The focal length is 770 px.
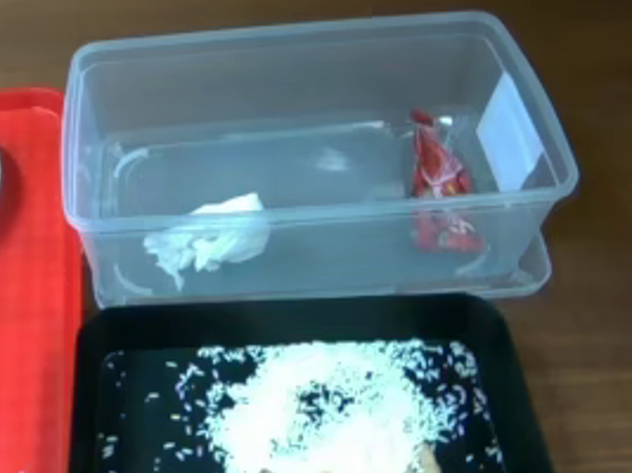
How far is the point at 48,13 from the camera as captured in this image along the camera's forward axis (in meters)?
0.74

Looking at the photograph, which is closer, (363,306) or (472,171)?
(363,306)

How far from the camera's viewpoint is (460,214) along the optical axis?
497 millimetres

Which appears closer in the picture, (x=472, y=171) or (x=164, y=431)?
(x=164, y=431)

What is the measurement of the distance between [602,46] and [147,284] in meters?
0.47

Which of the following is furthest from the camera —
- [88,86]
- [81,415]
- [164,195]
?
[164,195]

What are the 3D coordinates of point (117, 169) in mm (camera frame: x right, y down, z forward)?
(-159, -55, 602)

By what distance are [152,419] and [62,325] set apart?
3.91 inches

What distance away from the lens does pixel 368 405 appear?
0.49m

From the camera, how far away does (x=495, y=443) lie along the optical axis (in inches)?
19.11

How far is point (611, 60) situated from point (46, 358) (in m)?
0.54

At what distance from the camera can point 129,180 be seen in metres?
0.60

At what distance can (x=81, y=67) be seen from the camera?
539mm

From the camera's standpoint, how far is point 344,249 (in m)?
0.52

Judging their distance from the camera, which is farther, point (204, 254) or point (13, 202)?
point (13, 202)

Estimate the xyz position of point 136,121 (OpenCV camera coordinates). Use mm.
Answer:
(-144, -92, 605)

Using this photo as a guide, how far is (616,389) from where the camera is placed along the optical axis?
523 millimetres

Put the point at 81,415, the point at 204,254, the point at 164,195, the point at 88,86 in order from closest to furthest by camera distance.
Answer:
the point at 81,415
the point at 204,254
the point at 88,86
the point at 164,195

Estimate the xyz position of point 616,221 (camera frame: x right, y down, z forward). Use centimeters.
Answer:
(21.0, -1.0, 61.6)

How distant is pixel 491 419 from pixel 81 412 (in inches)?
9.76

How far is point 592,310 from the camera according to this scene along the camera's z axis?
22.10 inches

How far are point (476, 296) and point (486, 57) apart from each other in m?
0.19

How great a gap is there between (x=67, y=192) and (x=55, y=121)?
20.0cm
